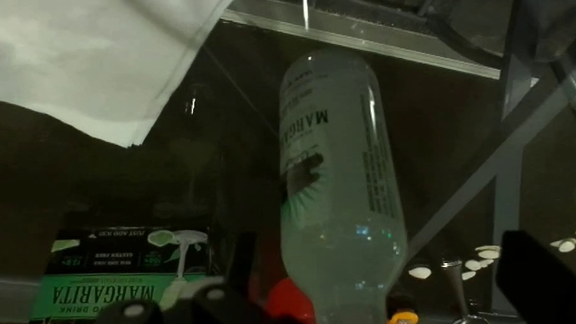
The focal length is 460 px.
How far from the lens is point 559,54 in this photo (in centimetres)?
23.7

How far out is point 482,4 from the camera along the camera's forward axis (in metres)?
0.22

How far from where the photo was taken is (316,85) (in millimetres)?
200

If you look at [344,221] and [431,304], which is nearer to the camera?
[344,221]

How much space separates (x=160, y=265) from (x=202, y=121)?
0.352ft

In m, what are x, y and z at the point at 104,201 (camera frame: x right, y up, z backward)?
(-0.132, -0.029, -0.336)

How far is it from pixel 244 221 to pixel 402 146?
0.442ft

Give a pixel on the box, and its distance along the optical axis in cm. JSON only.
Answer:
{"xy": [95, 292], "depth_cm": 29.9}

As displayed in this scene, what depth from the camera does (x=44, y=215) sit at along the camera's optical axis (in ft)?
1.16

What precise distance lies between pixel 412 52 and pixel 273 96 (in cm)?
7.6

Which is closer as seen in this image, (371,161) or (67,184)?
(371,161)

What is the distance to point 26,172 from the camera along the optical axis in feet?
1.02

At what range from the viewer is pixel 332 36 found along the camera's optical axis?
229 millimetres

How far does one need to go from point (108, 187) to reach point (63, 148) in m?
0.04

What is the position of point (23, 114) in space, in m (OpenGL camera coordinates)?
(-0.151, 0.027, -0.271)

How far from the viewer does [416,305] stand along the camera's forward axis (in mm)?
464

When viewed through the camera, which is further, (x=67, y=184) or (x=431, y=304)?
(x=431, y=304)

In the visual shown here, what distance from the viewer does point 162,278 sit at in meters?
0.31

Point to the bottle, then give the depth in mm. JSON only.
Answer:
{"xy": [339, 168], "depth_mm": 171}
